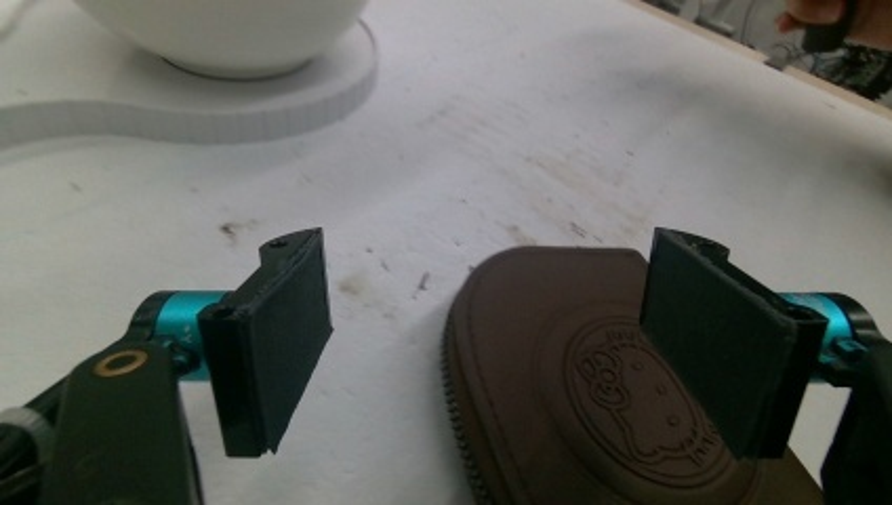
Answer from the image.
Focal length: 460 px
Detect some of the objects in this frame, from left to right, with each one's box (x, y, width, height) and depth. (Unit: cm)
white coaster: [0, 2, 377, 147]; 19.0 cm
white bowl: [76, 0, 292, 80]; 17.7 cm
brown leather zipper case: [444, 246, 379, 259]; 13.0 cm

